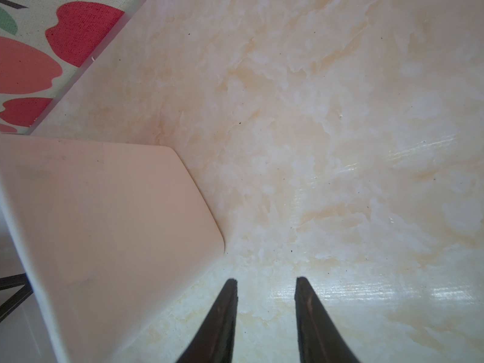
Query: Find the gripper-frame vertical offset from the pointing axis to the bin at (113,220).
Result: 27mm down.
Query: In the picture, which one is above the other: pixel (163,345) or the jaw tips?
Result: The jaw tips.
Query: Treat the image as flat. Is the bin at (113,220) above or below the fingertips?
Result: Above.
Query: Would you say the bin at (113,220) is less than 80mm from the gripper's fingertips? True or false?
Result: False.
